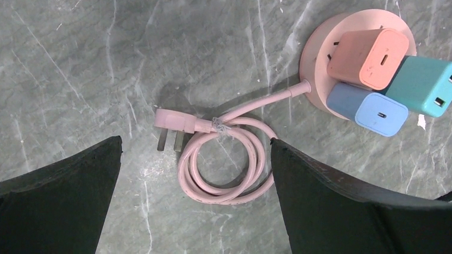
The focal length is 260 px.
What's the remaining forward stroke to the round pink socket hub at column 370, row 19?
A) 19.6 centimeters B) 12.1 centimeters
B

What direction, left or right, puts the gripper in line with the blue charger block at column 377, row 112?
A) left B) right
B

How far ahead of the fingertips is the blue charger block at column 377, row 112, measured along the gripper's pointing direction?
A) 2.3 centimeters B) 1.2 centimeters C) 8.4 centimeters D) 4.4 centimeters
D

How far to the left or right of where the gripper is pointing is the round pink socket hub at column 370, row 19?
A) left by 14.7 centimeters B) right by 14.7 centimeters
B

